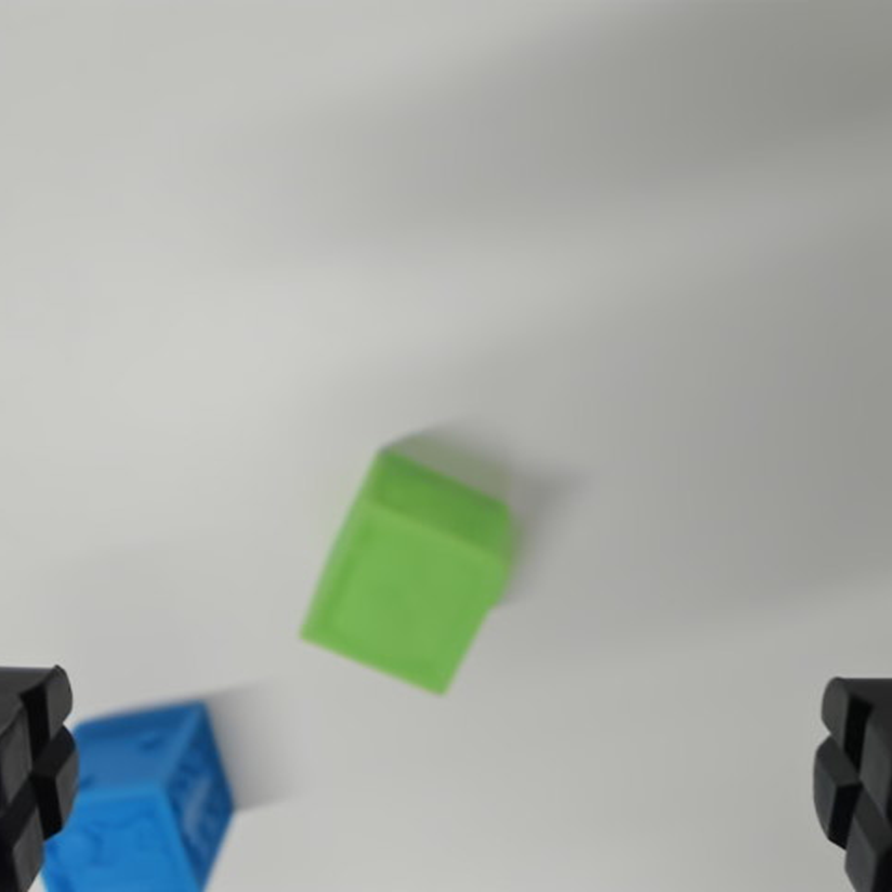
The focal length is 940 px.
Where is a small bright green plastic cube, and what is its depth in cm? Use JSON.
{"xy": [417, 575], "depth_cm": 30.6}
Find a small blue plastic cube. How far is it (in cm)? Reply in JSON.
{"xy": [151, 813], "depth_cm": 33.6}
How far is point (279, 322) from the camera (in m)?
0.336
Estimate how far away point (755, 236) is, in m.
0.326
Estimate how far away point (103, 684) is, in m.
0.378
